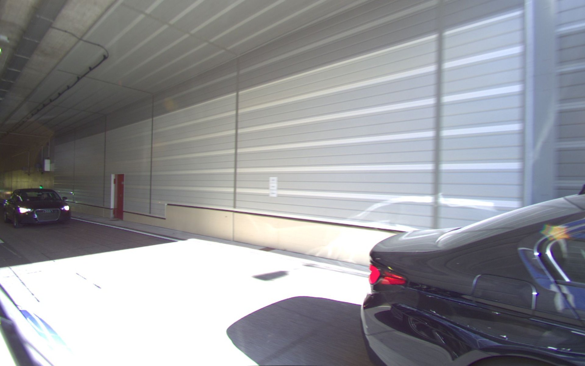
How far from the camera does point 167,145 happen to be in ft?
34.4

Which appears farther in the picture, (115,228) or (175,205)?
(115,228)

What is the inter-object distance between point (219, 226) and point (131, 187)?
6137mm

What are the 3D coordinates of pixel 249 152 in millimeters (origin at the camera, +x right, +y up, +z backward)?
(-978, 717, -7654)

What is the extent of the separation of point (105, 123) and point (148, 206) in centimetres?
613

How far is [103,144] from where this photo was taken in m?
14.8

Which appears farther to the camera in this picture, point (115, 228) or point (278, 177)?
point (115, 228)

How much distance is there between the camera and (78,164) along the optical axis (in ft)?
57.0

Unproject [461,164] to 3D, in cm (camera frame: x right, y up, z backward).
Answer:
(256, 25, -448)

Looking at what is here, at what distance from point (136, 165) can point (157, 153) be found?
6.06 ft

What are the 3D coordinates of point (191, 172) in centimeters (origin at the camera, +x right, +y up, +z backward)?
(-298, 29, -941)

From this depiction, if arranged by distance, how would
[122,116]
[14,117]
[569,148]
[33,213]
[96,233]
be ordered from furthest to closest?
1. [14,117]
2. [122,116]
3. [33,213]
4. [96,233]
5. [569,148]

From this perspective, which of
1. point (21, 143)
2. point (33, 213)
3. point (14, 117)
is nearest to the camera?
point (33, 213)

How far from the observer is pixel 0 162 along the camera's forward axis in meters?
37.7

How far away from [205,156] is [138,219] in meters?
5.00

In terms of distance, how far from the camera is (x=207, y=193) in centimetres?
880

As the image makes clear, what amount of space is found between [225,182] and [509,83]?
253 inches

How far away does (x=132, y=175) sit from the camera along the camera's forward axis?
40.5 feet

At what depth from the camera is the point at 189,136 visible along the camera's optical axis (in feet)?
31.2

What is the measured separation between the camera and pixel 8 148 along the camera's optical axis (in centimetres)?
2653

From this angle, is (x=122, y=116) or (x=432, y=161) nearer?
(x=432, y=161)

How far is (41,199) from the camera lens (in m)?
13.4

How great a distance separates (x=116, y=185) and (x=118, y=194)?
42 cm
